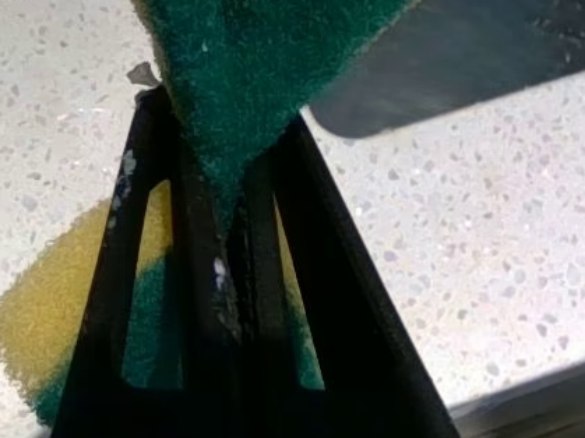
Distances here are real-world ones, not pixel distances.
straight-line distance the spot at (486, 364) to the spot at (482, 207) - 6 centimetres.
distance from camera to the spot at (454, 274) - 33 centimetres.
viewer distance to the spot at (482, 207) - 34 centimetres.
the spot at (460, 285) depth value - 33 centimetres.
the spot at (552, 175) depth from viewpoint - 35 centimetres.
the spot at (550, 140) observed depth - 36 centimetres.
